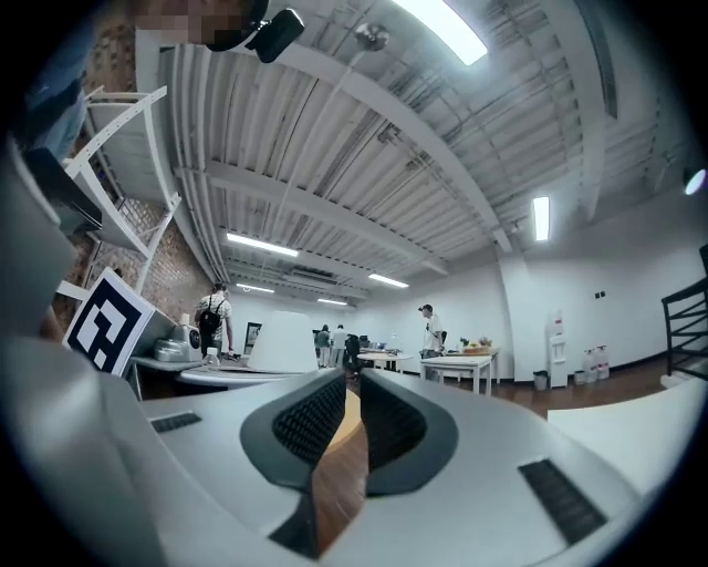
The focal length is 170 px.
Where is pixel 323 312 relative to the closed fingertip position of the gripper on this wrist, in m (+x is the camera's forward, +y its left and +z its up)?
(5.301, 0.982, -0.939)

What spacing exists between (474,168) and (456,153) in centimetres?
34.7

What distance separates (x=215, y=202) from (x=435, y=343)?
13.540 ft

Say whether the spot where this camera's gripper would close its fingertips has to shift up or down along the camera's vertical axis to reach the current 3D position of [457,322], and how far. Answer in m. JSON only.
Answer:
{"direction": "down", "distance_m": 0.825}

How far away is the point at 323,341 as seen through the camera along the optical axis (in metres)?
5.17

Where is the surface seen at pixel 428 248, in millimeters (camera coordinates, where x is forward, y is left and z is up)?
(3297, -1582, 722)

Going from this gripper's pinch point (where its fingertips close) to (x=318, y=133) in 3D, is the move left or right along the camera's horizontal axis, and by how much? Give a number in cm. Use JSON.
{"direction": "left", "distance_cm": 34.8}

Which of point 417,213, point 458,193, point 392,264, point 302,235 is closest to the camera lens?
point 458,193

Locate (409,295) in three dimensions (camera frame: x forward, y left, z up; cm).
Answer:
(447.0, -156.0, -34.0)

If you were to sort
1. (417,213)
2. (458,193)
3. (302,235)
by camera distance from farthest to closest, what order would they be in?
(302,235) → (417,213) → (458,193)

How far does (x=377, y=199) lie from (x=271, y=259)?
3.00 metres

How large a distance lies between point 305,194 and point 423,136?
1542mm

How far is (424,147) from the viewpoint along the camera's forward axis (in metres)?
1.17

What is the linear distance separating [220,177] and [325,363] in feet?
17.33

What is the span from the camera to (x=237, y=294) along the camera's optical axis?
4195mm

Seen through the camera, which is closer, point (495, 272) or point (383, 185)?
point (383, 185)

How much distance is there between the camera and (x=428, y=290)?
4034 millimetres

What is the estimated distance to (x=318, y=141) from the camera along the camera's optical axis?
1.41 m

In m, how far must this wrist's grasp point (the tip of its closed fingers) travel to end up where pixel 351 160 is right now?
2.08

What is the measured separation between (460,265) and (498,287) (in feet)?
3.22

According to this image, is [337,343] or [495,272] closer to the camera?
[495,272]

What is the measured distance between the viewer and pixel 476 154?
1.33m

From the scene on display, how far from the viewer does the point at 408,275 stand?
462.9cm

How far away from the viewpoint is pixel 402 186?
1.92 metres

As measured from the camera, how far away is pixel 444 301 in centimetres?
363.0

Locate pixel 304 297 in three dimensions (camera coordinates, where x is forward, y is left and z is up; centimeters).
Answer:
(514.3, 154.2, -45.8)

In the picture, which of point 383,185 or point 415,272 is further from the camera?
point 415,272
